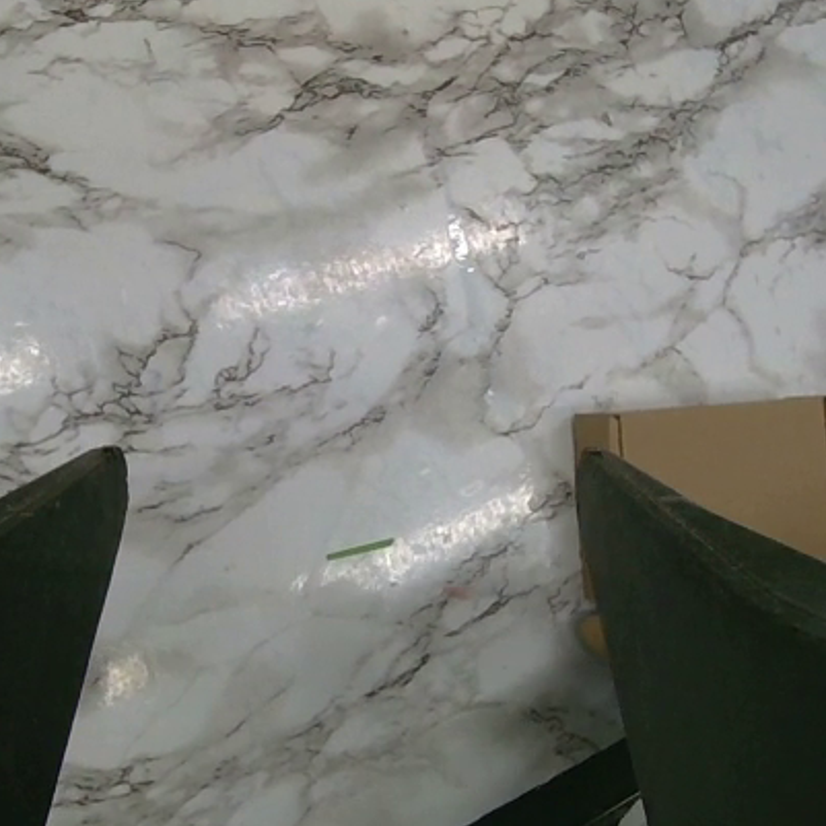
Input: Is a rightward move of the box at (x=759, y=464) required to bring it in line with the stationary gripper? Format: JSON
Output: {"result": false}
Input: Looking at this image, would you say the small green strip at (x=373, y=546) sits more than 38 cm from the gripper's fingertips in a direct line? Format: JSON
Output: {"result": false}
